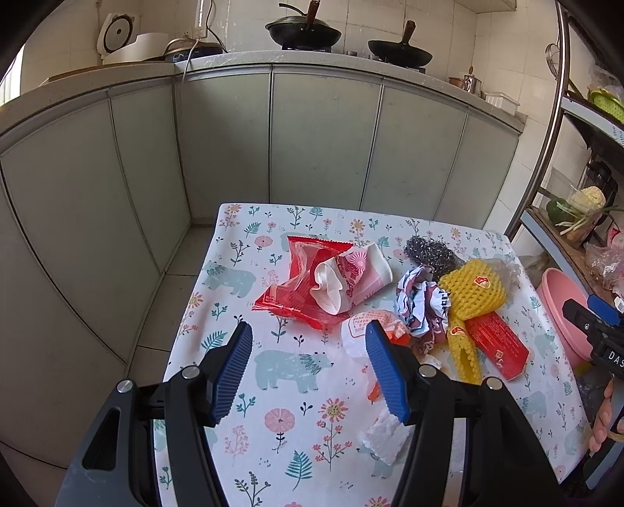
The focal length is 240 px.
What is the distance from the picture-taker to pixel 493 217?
3.378 ft

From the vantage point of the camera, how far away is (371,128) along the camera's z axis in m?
0.78

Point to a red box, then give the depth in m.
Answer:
(497,343), 0.180 m

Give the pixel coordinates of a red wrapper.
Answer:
(296, 289)

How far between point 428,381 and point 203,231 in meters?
1.13

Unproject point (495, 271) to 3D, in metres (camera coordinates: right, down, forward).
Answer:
(0.230, 0.008, 0.234)

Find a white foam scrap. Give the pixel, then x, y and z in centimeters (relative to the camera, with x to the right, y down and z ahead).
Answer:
[384,437], at (5.4, 12.5, 13.6)

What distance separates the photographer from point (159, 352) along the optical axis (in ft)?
2.05

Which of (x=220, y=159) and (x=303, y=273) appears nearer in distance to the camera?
(x=303, y=273)

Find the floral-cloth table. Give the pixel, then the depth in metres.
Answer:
(296, 441), 0.143 metres

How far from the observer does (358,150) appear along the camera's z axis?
84.7 centimetres

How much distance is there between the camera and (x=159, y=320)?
70.2 cm

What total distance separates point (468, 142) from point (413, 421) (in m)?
1.14

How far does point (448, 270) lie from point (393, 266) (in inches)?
2.76

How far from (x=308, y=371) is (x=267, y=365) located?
0.115 feet

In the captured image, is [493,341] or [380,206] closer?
[493,341]

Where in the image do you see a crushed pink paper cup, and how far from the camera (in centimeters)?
(351, 277), 23.4 centimeters

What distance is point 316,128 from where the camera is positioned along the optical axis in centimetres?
78.3

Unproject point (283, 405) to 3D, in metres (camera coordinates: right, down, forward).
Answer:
(-0.020, 0.109, 0.164)

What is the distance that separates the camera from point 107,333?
46.7 centimetres

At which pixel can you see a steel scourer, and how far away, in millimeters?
(427, 252), 256 millimeters

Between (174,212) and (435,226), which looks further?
(174,212)

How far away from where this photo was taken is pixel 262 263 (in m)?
0.27
